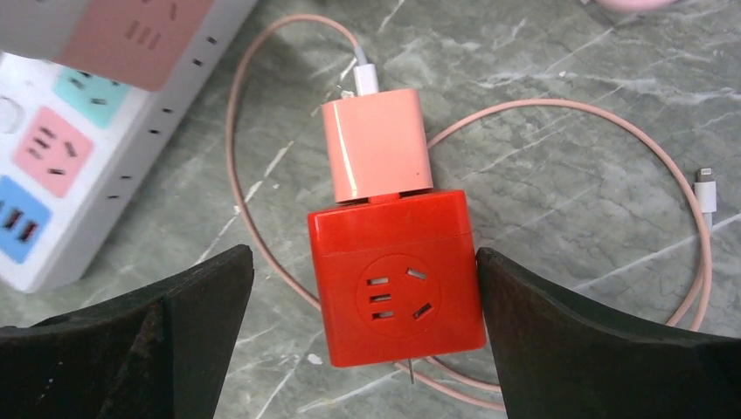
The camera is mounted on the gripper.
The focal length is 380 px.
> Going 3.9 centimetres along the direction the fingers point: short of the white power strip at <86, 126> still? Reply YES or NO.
YES.
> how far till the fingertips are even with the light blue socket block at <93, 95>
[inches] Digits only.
2.9
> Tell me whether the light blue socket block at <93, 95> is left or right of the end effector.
left
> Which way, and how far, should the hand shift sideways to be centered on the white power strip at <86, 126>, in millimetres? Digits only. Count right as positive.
-136
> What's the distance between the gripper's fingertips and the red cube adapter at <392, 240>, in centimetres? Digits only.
1.8
